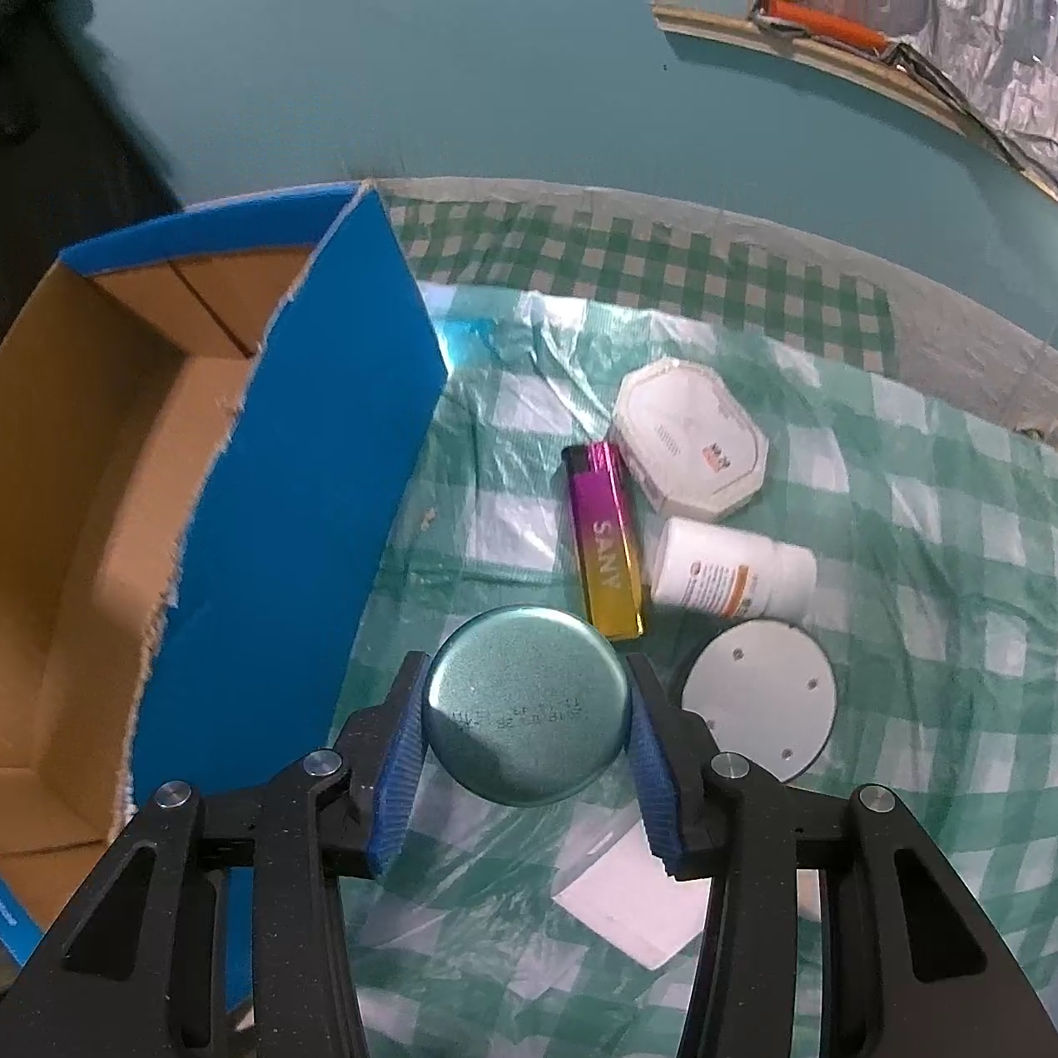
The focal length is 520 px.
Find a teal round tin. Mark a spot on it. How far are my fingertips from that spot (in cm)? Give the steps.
Where the fingertips would meet: pixel (529, 680), depth ≈ 12.9 cm
Teal round tin: pixel (525, 719), depth ≈ 9.6 cm
Ahead = object depth - fingertip depth = 9.6 - 12.9 = -3.3 cm
Right of the fingertips ≈ -0.1 cm
Down from the fingertips ≈ -0.1 cm
Total distance = √(ahead² + right² + down²) = √((-3.3)² + (-0.1)² + (-0.1)²) = 3.3 cm
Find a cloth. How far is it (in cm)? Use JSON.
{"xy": [886, 490], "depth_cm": 19.5}
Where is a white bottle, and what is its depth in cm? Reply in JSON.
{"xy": [728, 573], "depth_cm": 16.4}
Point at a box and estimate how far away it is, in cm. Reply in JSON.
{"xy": [164, 513], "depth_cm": 22.9}
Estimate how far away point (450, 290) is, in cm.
24.7
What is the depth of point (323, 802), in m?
0.067
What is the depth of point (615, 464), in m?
0.202
